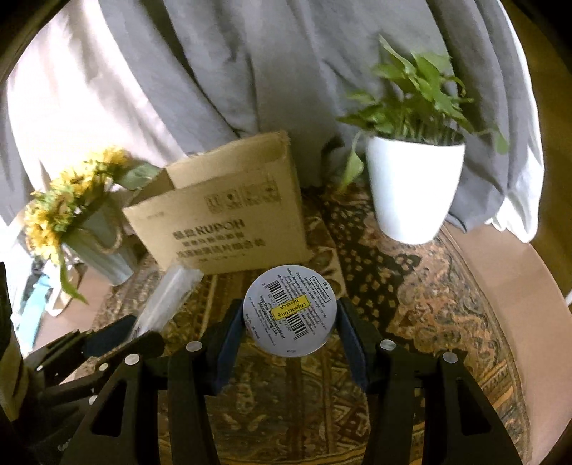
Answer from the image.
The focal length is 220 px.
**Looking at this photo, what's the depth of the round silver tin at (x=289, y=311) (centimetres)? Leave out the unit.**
10.3

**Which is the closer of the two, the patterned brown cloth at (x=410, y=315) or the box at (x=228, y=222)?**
patterned brown cloth

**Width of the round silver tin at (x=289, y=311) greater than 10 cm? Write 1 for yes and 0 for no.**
0

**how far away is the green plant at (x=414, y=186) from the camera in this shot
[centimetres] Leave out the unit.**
21.5

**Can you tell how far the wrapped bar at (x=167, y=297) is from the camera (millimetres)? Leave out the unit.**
115

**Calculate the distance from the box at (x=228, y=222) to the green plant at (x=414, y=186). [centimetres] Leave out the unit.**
22.0

